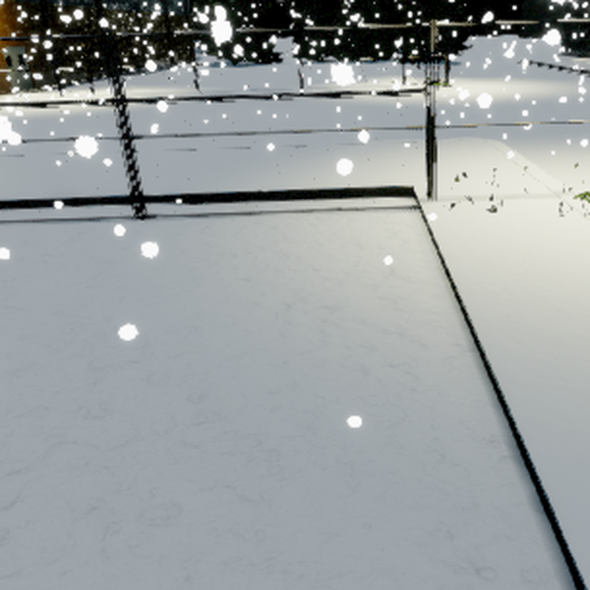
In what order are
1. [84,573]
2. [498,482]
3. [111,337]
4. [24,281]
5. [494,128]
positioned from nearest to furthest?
[84,573]
[498,482]
[111,337]
[24,281]
[494,128]

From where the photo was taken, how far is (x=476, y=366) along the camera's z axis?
5.76 meters

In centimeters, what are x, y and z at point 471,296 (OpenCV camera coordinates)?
(204, 3, 690)

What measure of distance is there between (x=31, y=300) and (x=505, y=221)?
6.82 metres

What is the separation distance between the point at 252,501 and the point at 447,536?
1.36 metres

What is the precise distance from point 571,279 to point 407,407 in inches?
129

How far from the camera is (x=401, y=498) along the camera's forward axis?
166 inches

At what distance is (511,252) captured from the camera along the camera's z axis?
817cm

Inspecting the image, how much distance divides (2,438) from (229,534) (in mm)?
2393

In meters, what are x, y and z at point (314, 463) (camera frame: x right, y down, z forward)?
(0.17, 1.27, 4.67)

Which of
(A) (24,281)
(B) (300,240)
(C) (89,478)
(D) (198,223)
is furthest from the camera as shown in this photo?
(D) (198,223)

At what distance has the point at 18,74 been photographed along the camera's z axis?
39843mm

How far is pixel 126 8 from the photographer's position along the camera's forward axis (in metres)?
58.6

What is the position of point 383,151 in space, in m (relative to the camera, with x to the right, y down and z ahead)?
(2.31, -3.61, 15.51)

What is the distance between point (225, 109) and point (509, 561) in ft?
88.7

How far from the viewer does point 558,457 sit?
4.20m

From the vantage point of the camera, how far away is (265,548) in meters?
3.94

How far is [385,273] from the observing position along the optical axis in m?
8.18

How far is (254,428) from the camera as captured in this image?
16.9ft

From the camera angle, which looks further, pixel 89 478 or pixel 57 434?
pixel 57 434

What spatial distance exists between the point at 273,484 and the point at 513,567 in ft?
5.72

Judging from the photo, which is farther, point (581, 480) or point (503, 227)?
point (503, 227)

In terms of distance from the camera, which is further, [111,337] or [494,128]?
[494,128]
